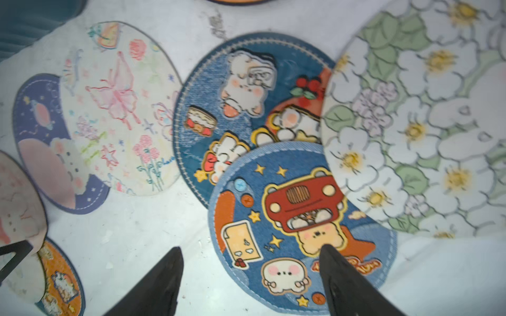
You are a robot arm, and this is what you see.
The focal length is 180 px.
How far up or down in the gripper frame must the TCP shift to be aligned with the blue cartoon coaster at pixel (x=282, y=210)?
Down by 0.040m
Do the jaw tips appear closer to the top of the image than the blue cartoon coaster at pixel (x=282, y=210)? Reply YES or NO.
NO
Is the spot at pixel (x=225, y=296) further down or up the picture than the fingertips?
Down
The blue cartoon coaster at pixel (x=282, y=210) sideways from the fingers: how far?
Right by 0.032m
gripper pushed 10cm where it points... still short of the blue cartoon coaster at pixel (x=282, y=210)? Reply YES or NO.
NO
